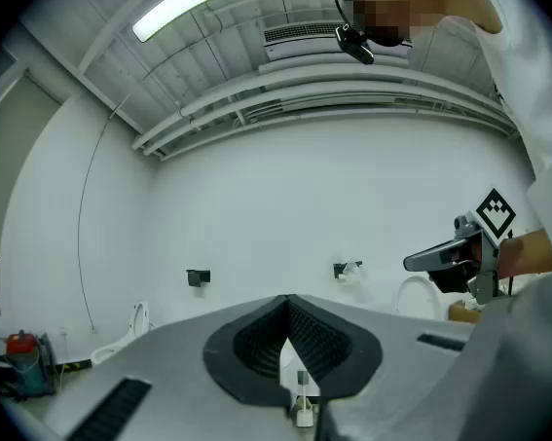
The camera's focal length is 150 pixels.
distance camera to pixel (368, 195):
101.2 centimetres
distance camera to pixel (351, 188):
106.1 centimetres
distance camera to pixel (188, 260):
124.0 centimetres
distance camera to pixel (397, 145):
106.1 centimetres
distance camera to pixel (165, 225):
144.9 centimetres
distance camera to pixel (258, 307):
9.2 centimetres
